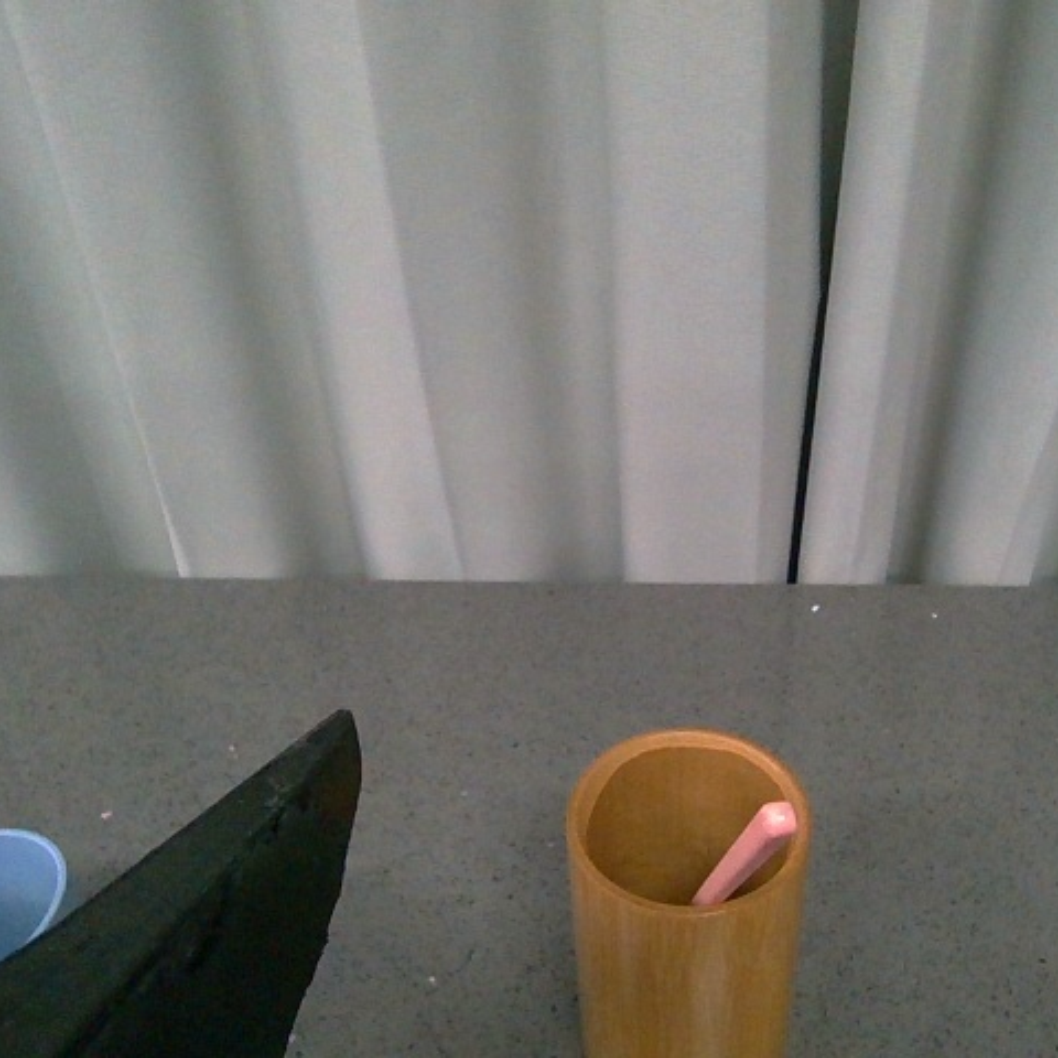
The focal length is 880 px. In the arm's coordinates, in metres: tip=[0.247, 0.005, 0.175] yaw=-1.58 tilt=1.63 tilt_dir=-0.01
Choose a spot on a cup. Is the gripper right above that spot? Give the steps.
Cup: at (677, 979)
Going straight down, the gripper lands: below the picture
Error right in the picture ≈ 0.001 m
Error up in the picture ≈ 0.097 m
Picture right, in the arm's axes = (cos(yaw), sin(yaw)) = (cos(-1.58), sin(-1.58)) = (-0.009, -1.000)
Picture up, in the arm's axes = (-sin(yaw), cos(yaw)) = (1.000, -0.009)
Move = error right * picture right + error up * picture up = 0.001 * (-0.009, -1.000) + 0.097 * (1.000, -0.009) = (0.097, -0.002) m
Goal = tip + move = (0.247, 0.005) + (0.097, -0.002) = (0.344, 0.003) m
Distance to move = sqrt(0.097^2 + (-0.002)^2) = 0.097 m
Lined up (within 0.02 m)? 0.097 >= 0.02, so no
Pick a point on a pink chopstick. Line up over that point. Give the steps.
Pink chopstick: at (770, 827)
Going straight down, the gripper lands: below the picture
Error right in the picture ≈ 0.020 m
Error up in the picture ≈ 0.065 m
Picture right, in the arm's axes = (cos(yaw), sin(yaw)) = (cos(-1.58), sin(-1.58)) = (-0.009, -1.000)
Picture up, in the arm's axes = (-sin(yaw), cos(yaw)) = (1.000, -0.009)
Move = error right * picture right + error up * picture up = 0.020 * (-0.009, -1.000) + 0.065 * (1.000, -0.009) = (0.065, -0.021) m
Goal = tip + move = (0.247, 0.005) + (0.065, -0.021) = (0.312, -0.016) m
Distance to move = sqrt(0.065^2 + (-0.021)^2) = 0.068 m
Lined up to begin with (within 0.02 m)? 0.068 >= 0.02, so no
